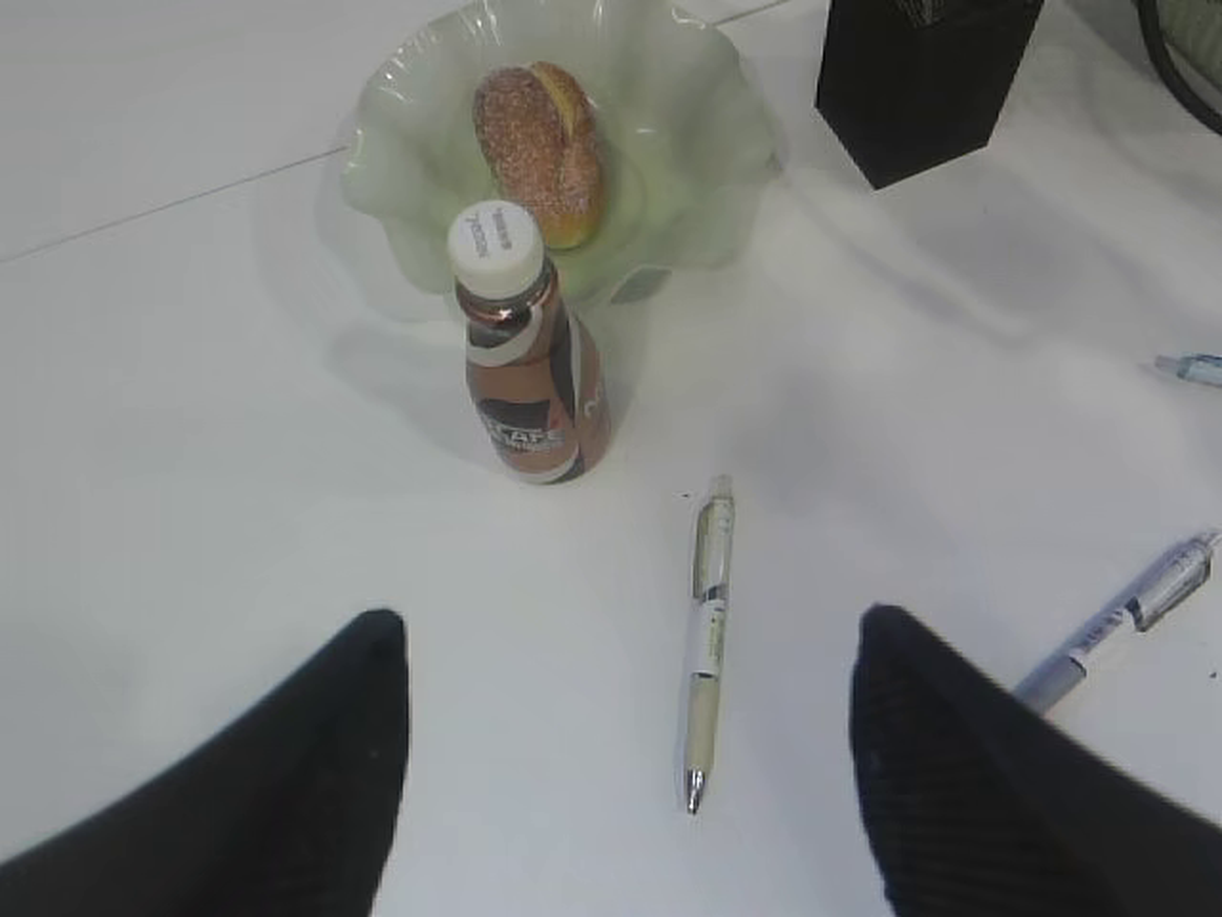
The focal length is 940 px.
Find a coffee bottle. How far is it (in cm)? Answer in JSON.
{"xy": [531, 358], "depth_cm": 36.0}
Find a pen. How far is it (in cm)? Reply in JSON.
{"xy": [715, 526], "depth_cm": 43.1}
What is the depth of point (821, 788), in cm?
38.7
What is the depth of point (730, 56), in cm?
50.0
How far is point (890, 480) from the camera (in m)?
0.443
